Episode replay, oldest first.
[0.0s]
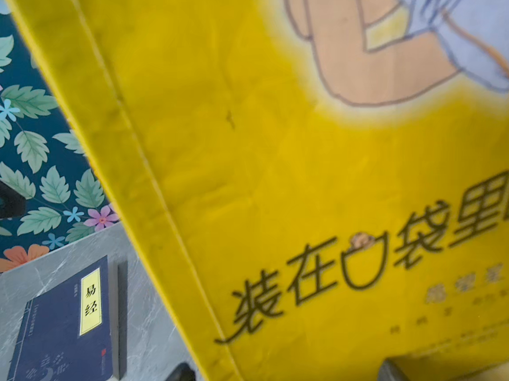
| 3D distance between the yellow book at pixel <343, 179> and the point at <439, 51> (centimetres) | 3.0 |
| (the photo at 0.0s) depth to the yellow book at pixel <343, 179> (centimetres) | 6.6 |
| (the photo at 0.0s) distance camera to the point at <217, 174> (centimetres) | 6.3 |
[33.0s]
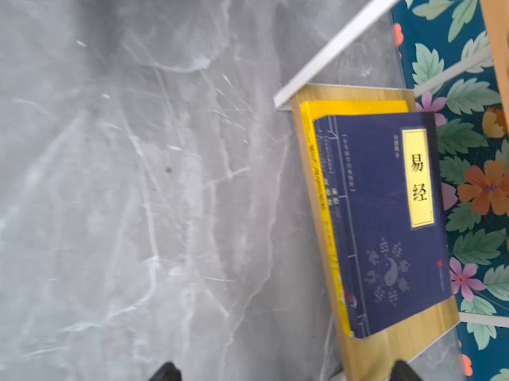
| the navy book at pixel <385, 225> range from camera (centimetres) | 28.0 |
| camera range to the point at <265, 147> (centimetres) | 31.0 |
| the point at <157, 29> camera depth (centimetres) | 27.8 |
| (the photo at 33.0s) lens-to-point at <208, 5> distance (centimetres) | 30.6 |
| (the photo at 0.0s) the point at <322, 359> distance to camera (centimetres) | 8.6 |
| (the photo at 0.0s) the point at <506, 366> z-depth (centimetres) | 9.6 |
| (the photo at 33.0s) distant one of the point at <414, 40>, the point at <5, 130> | point at <414, 40> |
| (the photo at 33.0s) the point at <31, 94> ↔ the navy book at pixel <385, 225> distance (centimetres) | 30.1 |
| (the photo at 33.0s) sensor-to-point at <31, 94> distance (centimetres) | 22.7 |
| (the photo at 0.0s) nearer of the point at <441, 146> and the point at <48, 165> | point at <441, 146> |
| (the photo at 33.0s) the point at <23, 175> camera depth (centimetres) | 21.7 |
